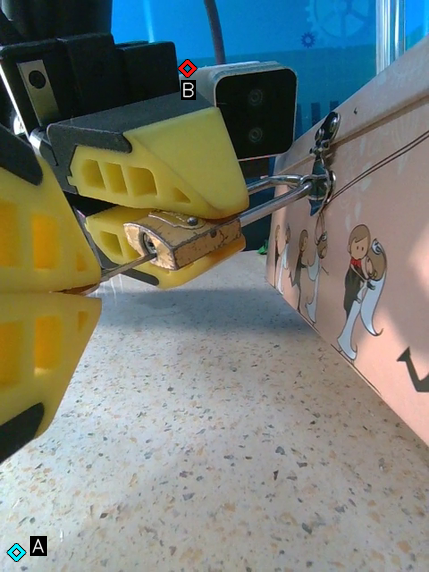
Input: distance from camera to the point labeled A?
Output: 9.5 centimetres.
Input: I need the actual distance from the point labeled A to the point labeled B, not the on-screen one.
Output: 81.7 centimetres.
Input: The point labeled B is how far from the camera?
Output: 71.9 centimetres.
